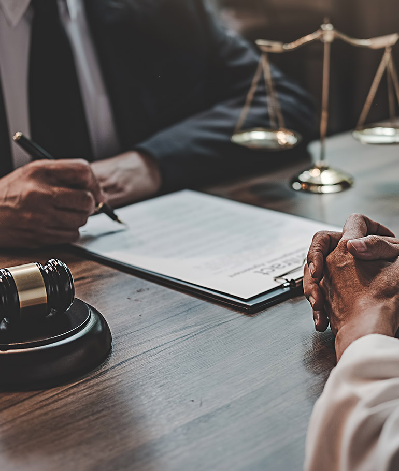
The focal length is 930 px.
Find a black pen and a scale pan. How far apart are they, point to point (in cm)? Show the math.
Black pen: pixel (45, 155), depth ≈ 87.1 cm
Scale pan: pixel (267, 138), depth ≈ 105.2 cm
Difference in the image plane ≈ 22.2 cm
Depth difference = 105.2 − 87.1 = 18.1 cm
Straight-line distance = √(difference in the image plane² + depth difference²) = √(22.2² + 18.1²) = 28.6 cm
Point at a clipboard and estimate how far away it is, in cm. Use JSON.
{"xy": [214, 254], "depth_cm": 79.2}
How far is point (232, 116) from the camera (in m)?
1.152
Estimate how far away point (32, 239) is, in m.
0.830
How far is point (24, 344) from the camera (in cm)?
60.9
